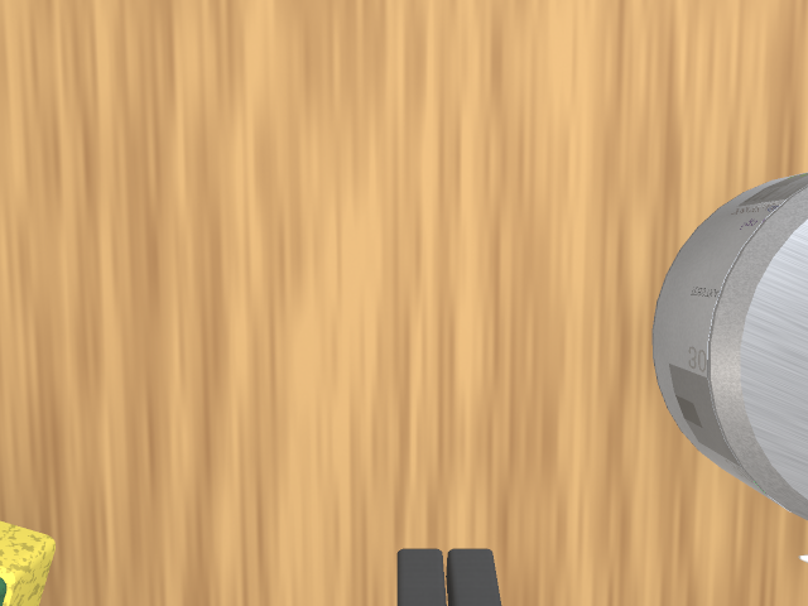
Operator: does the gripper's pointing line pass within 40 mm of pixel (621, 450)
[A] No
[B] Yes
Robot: [A] No
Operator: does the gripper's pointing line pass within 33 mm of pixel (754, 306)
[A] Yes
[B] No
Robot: [B] No
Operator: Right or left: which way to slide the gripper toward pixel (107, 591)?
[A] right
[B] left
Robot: [B] left
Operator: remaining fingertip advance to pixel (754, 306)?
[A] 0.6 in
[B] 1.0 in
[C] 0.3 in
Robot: [B] 1.0 in
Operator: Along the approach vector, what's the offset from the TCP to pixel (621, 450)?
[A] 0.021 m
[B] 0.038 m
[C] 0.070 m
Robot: [B] 0.038 m
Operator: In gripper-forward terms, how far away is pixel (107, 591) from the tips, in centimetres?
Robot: 2.0 cm
